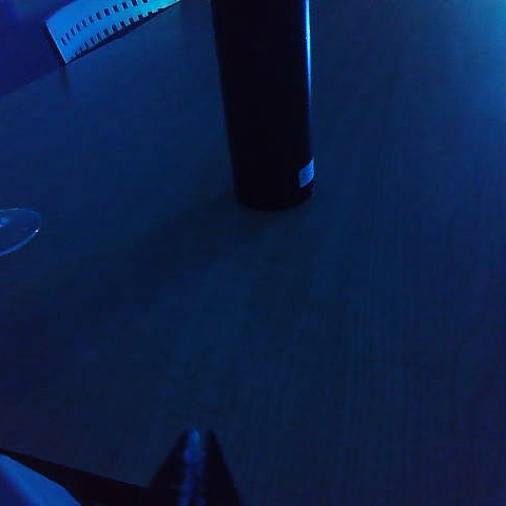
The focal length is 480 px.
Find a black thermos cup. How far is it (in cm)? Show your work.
Position in the image: (263, 52)
Endpoints: (223, 105), (310, 102)
Span in the image = √((310 - 223)² + (105 - 102)²) = 87 px
Physical span ≈ 6.2 cm
Depth = focal length × physical span / span in the image = 480 × 6.2 / 87 = 34.2 cm
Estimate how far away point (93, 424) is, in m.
0.243
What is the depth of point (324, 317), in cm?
27.9
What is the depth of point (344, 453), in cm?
21.3
